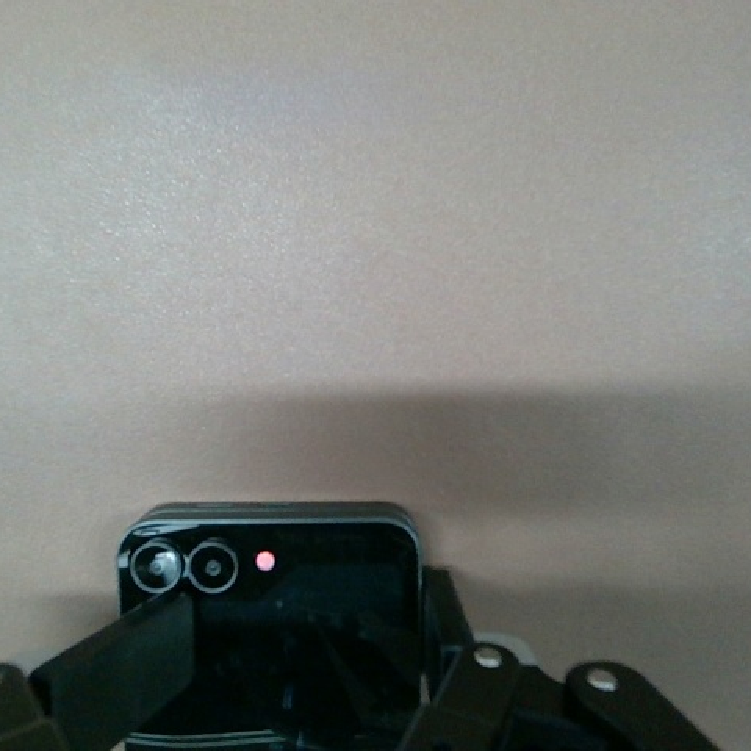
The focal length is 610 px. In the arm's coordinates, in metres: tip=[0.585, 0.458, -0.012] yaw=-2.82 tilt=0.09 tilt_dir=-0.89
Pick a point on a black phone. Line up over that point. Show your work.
Black phone: at (269, 603)
Going straight down, the gripper lands at: (306, 598)
Offset right in the picture: about -0.007 m
Offset up in the picture: about 0.008 m
Picture right, in the arm's axes = (cos(yaw), sin(yaw)) = (cos(-2.82), sin(-2.82)) = (-0.949, -0.316)
Picture up, in the arm's axes = (-sin(yaw), cos(yaw)) = (0.316, -0.949)
Move = offset right * picture right + offset up * picture up = -0.007 * (-0.949, -0.316) + 0.008 * (0.316, -0.949) = (0.009, -0.005) m
Target = tip + move = (0.585, 0.458) + (0.009, -0.005) = (0.594, 0.453) m
Distance to move = sqrt(0.009^2 + (-0.005)^2) = 0.010 m
Lined up before the move (within 0.02 m)? 0.010 < 0.02, so yes
